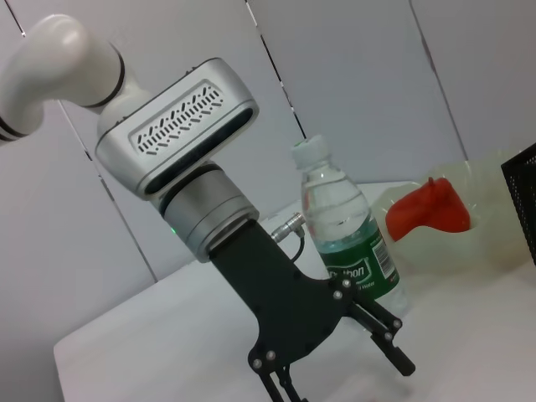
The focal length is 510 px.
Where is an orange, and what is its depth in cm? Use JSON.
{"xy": [432, 214], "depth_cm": 54.2}
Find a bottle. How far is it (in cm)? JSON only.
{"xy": [348, 244], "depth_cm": 44.1}
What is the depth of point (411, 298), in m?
0.485
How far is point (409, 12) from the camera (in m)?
0.685
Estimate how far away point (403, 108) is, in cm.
78.9
